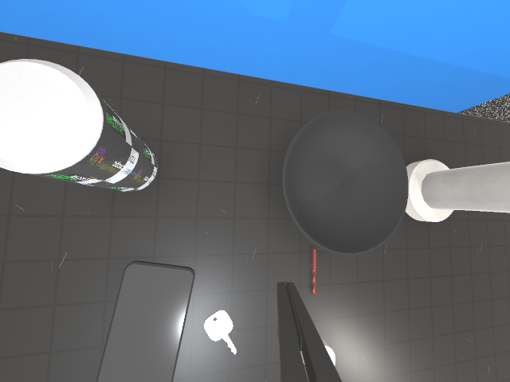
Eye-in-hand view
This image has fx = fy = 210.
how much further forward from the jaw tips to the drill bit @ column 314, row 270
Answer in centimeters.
The drill bit @ column 314, row 270 is 13.0 cm ahead.
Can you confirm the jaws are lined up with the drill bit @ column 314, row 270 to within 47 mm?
no
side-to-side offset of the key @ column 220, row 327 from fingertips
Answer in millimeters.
55 mm left or so.
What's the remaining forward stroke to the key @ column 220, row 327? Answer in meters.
0.093 m ahead.
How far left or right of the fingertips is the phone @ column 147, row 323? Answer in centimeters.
Estimate: 12.4 cm left.
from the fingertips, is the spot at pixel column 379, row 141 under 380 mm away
yes
